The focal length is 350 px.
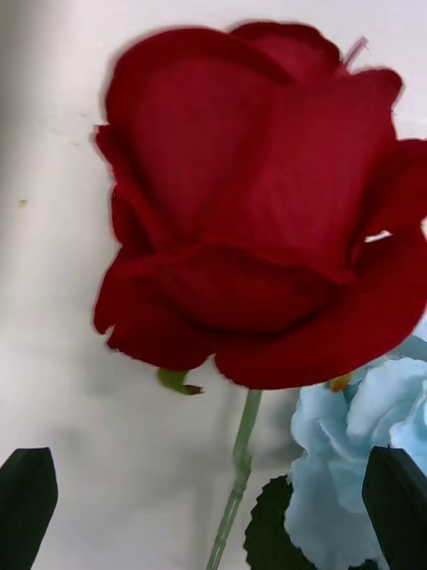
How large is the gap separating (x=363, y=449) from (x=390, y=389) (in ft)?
0.07

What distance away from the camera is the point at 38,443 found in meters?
0.13

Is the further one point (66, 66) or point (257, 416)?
point (257, 416)

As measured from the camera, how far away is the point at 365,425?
0.368 feet

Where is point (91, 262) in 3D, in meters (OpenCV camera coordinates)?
(-0.041, -0.008, 0.119)

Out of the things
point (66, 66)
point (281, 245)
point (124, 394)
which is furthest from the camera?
point (124, 394)

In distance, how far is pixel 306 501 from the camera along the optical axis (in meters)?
0.12

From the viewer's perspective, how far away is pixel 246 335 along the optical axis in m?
0.08

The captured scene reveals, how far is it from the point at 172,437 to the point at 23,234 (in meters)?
0.10

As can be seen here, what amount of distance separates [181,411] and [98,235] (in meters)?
0.08

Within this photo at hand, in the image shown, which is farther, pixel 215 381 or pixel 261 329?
pixel 215 381

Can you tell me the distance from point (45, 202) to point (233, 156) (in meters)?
0.07

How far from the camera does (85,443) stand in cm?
13.7

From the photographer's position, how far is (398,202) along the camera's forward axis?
7.2 centimetres

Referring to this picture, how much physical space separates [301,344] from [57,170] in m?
0.09

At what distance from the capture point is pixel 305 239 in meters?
0.07

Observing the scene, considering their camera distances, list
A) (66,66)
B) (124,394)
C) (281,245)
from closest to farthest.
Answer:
1. (281,245)
2. (66,66)
3. (124,394)

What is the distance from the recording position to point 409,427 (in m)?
0.10

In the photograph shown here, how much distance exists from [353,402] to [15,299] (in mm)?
118

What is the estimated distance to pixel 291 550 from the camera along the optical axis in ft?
0.40

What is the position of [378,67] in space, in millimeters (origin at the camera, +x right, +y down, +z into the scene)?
(60, -79, 124)

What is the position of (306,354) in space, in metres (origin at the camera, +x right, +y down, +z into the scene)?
(0.018, 0.013, 0.065)

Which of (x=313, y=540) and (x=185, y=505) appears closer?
(x=313, y=540)
